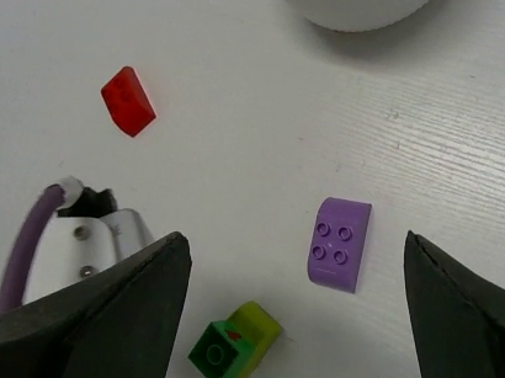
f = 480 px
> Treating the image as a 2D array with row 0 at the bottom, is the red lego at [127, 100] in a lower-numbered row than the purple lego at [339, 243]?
No.
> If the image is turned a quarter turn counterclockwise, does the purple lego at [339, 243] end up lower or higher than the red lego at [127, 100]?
Higher.
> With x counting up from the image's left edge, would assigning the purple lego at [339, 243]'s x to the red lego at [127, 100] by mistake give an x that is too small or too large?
Too large.
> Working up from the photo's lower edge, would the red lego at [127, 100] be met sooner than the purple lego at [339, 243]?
No.
